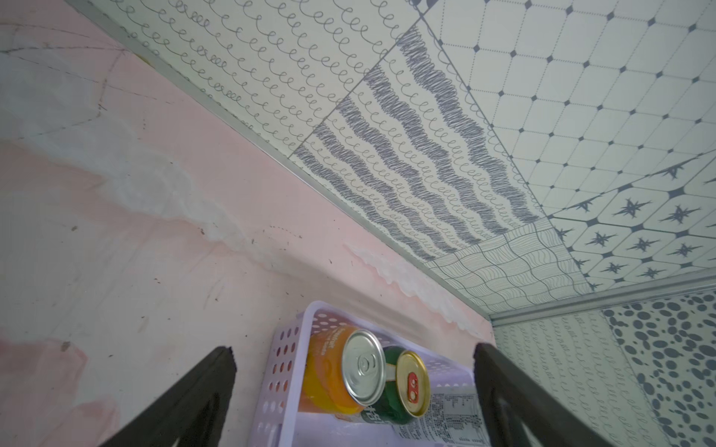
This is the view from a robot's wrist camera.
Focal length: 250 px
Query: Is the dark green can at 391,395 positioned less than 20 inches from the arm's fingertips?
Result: Yes
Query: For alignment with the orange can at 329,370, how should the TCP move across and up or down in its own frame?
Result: Left: 0.8 inches, then down: 4.3 inches
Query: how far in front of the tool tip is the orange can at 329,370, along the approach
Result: 2.7 inches
